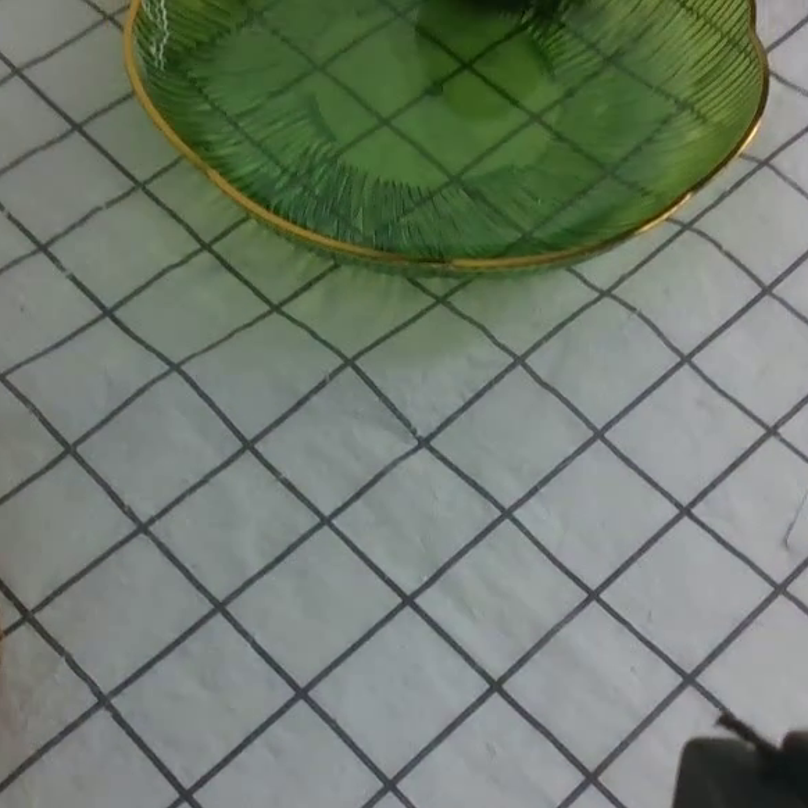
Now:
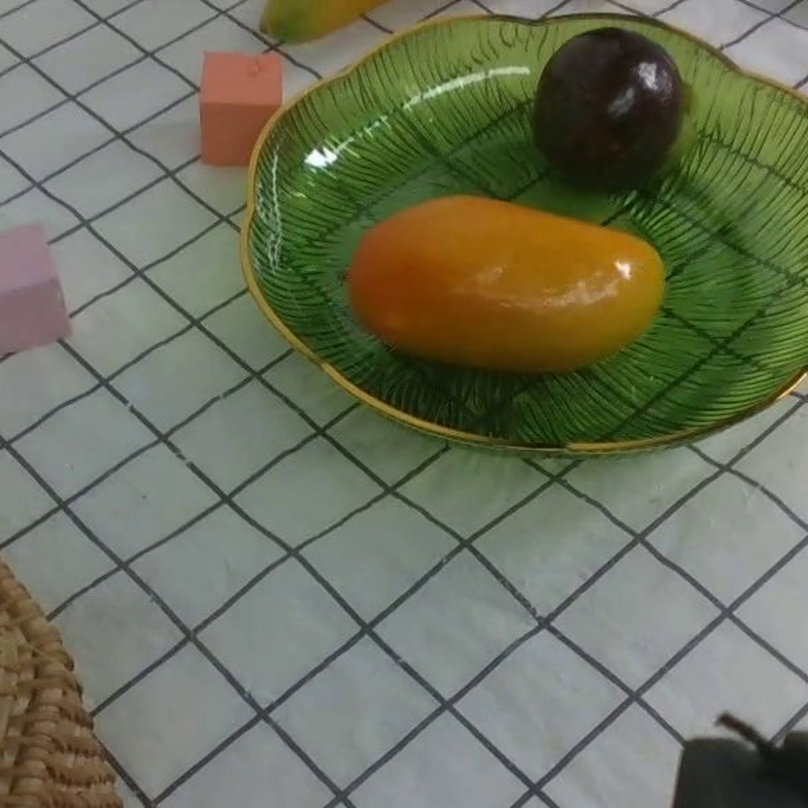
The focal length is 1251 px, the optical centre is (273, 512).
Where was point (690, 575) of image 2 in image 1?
[566, 398]
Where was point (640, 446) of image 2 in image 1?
[524, 264]
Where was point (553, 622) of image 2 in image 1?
[432, 442]
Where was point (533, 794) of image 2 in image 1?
[407, 605]
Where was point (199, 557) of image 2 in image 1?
[79, 370]
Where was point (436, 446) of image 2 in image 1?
[324, 263]
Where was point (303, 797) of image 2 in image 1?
[181, 608]
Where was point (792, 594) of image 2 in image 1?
[661, 418]
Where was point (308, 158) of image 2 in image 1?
out of view
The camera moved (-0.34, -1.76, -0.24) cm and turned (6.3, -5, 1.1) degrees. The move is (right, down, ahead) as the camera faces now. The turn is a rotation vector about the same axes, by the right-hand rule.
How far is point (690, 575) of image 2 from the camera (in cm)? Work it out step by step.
Match in image 1: (566, 398)
Lens distortion: small
With the camera's turn undone = (566, 398) rotated by (-6.3, 5, -1.1) degrees = (681, 528)
Parallax in y = 528 − 575 = -47 px
Pixels from centre = 528 − 512 = 16 px
Depth = (focal length × move down − pixels from centre × move ahead) / parallax = (1251 × (-1.76) − 16 × (-0.24)) / (-47) = (-2201.76 − (-3.84)) / (-47) = -2197.92 / (-47) = 46.8 cm
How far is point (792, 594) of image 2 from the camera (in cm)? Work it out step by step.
Match in image 1: (661, 418)
Lens distortion: small
With the camera's turn undone = (661, 418) rotated by (-6.3, 5, -1.1) degrees = (783, 546)
Parallax in y = 546 − 594 = -48 px
Pixels from centre = 546 − 512 = 34 px
Depth = (focal length × move down − pixels from centre × move ahead) / parallax = (1251 × (-1.76) − 34 × (-0.24)) / (-48) = (-2201.76 − (-8.16)) / (-48) = -2193.6 / (-48) = 45.7 cm
